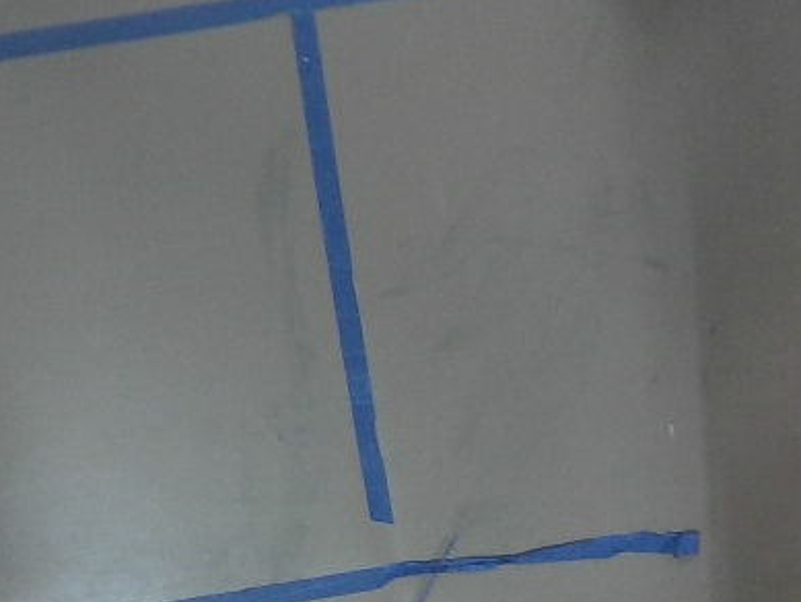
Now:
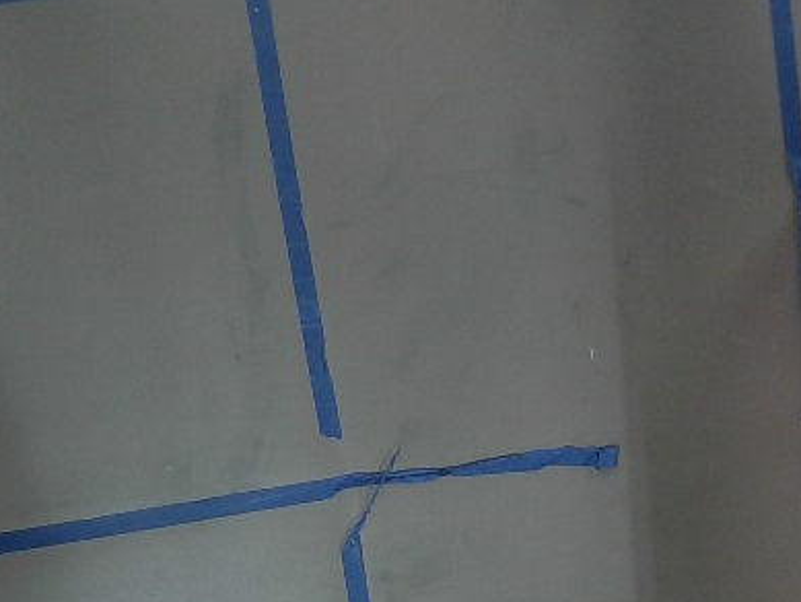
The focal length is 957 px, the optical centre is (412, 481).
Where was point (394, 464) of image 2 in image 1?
[450, 552]
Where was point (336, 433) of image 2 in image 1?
[387, 518]
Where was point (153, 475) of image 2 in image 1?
[187, 563]
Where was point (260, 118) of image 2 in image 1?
[306, 175]
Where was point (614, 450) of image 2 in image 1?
[694, 536]
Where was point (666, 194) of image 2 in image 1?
[756, 255]
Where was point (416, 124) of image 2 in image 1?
[479, 180]
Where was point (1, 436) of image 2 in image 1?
[23, 521]
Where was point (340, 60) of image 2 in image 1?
[395, 111]
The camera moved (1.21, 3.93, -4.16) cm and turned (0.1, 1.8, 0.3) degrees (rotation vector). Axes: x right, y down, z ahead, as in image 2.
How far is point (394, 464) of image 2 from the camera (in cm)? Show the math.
In image 1: (450, 552)
Lens distortion: small
With the camera's turn undone = (450, 552) rotated by (-0.1, -1.8, -0.3) degrees = (420, 554)
Disparity in y = 554 - 464 = 90 px
Pixels from centre = 554 - 481 = 73 px
Depth = (focal length · move down - pixels from centre · move ahead) / disparity = (957 · 3.93 - 73 · (-4.16)) / 90 = (3761.01 - (-303.68)) / 90 = 4064.69 / 90 = 45.2 cm
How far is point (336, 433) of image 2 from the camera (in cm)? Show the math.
In image 1: (387, 518)
Lens distortion: small
With the camera's turn undone = (387, 518) rotated by (-0.1, -1.8, -0.3) degrees = (357, 520)
Disparity in y = 520 - 433 = 87 px
Pixels from centre = 520 - 481 = 39 px
Depth = (focal length · move down - pixels from centre · move ahead) / disparity = (957 · 3.93 - 39 · (-4.16)) / 87 = (3761.01 - (-162.24)) / 87 = 3923.25 / 87 = 45.1 cm
